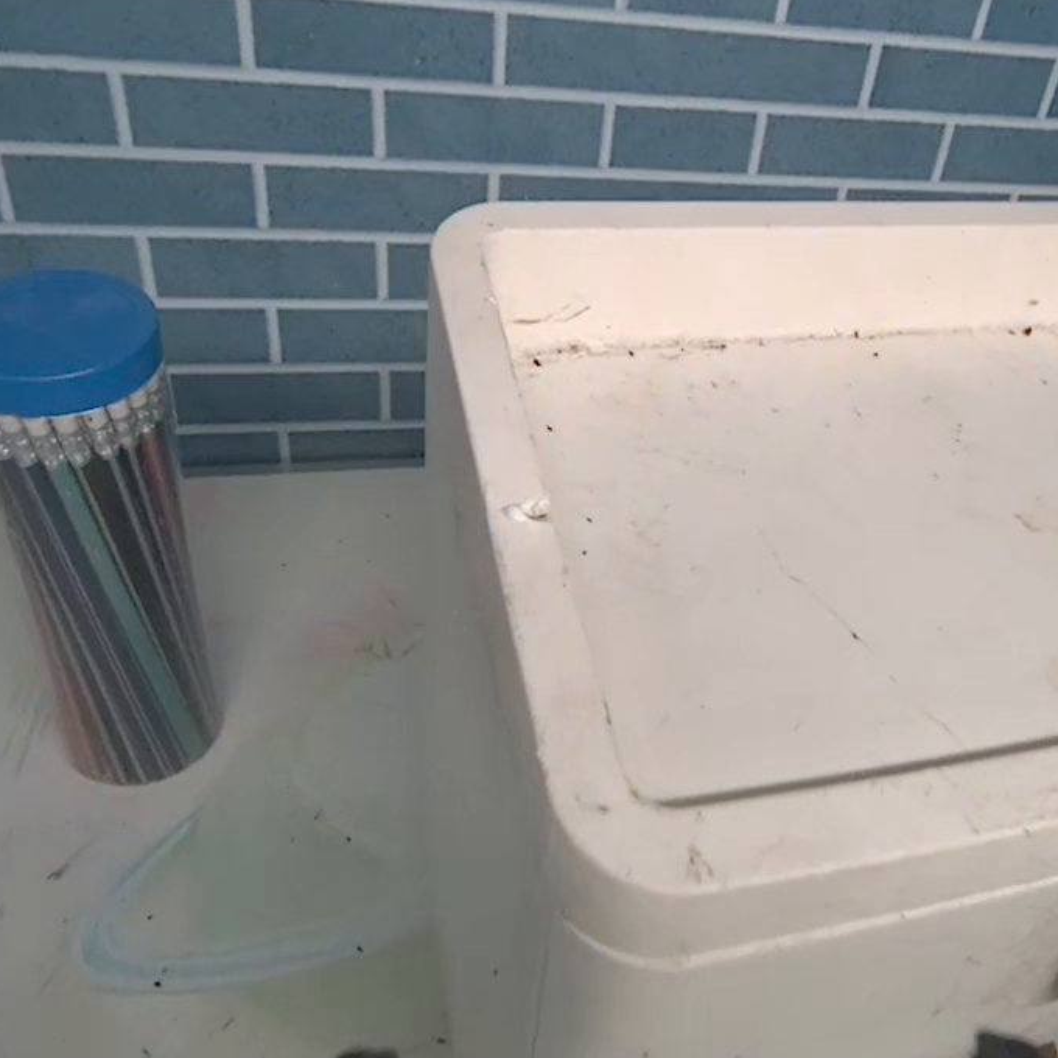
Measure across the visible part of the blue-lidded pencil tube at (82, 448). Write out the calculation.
True size ≈ 20.8 cm
Opposite edges: (30, 273), (179, 769)
Size in pixels = √((179 - 30)² + (769 - 273)²) = 518 px
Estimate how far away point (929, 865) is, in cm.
20.3
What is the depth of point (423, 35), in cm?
53.1
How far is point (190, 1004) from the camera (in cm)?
39.6
